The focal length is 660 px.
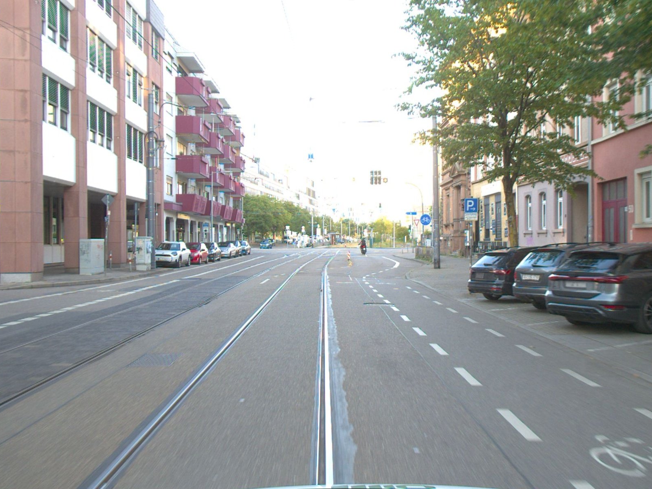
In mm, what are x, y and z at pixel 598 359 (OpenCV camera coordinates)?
(3762, 1516, 8980)

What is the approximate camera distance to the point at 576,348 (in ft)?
32.5

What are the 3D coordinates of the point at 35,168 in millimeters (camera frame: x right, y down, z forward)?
(-10968, -2726, 25268)

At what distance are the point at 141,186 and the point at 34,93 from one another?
15.1 metres

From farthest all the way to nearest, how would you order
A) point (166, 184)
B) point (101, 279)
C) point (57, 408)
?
point (166, 184) > point (101, 279) > point (57, 408)

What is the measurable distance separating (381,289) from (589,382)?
1469 cm

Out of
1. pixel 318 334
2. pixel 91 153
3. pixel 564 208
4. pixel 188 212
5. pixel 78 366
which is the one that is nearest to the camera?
pixel 78 366

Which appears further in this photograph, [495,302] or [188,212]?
[188,212]

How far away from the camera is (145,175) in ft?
136

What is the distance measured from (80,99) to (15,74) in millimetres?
5690

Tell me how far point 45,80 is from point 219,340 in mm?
21058

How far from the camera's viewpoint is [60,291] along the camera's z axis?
2151 centimetres

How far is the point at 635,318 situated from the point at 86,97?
26644 millimetres

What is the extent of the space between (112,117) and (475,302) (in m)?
25.0

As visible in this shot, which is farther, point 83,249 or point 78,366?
point 83,249

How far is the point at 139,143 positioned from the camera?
133 feet

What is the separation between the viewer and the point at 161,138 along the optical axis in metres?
44.8

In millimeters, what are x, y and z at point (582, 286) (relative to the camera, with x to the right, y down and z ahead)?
(4469, 701, 11316)

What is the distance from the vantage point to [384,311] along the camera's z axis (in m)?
14.6

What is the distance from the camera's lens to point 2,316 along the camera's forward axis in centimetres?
1428

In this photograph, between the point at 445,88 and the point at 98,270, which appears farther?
the point at 98,270

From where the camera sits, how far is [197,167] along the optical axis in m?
49.2

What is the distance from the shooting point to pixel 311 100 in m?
19.9
